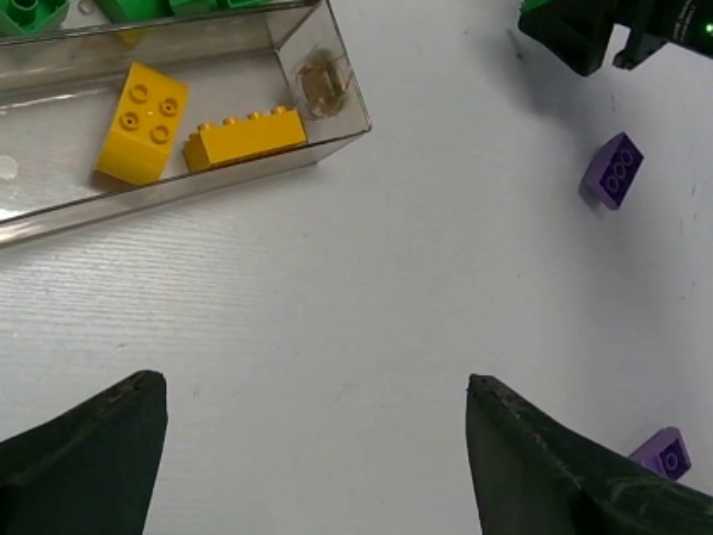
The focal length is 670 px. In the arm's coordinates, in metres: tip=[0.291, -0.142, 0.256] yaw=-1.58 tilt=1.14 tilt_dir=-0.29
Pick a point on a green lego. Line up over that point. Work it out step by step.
Green lego: pixel (19, 2)
Where the gripper would land: (94, 414)
Error right in the picture ~ -0.057 m
Error up in the picture ~ 0.210 m
Picture right, in the arm's axes = (cos(yaw), sin(yaw)) = (cos(-1.58), sin(-1.58)) = (-0.009, -1.000)
Picture up, in the arm's axes = (-sin(yaw), cos(yaw)) = (1.000, -0.009)
Move = error right * picture right + error up * picture up = -0.057 * (-0.009, -1.000) + 0.210 * (1.000, -0.009) = (0.211, 0.055) m
Target = tip + move = (0.291, -0.142) + (0.211, 0.055) = (0.502, -0.087) m
Length of the move = sqrt(0.211**2 + 0.055**2) = 0.218 m
Lined up already (within 0.02 m)? 0.218 >= 0.02, so no
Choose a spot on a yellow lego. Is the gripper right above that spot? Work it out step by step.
Yellow lego: pixel (151, 107)
Where the gripper would land: (94, 414)
Error right in the picture ~ 0.009 m
Error up in the picture ~ 0.156 m
Picture right, in the arm's axes = (cos(yaw), sin(yaw)) = (cos(-1.58), sin(-1.58)) = (-0.009, -1.000)
Picture up, in the arm's axes = (-sin(yaw), cos(yaw)) = (1.000, -0.009)
Move = error right * picture right + error up * picture up = 0.009 * (-0.009, -1.000) + 0.156 * (1.000, -0.009) = (0.156, -0.010) m
Target = tip + move = (0.291, -0.142) + (0.156, -0.010) = (0.447, -0.152) m
Length of the move = sqrt(0.156**2 + (-0.010)**2) = 0.156 m
Lined up (within 0.02 m)? 0.156 >= 0.02, so no
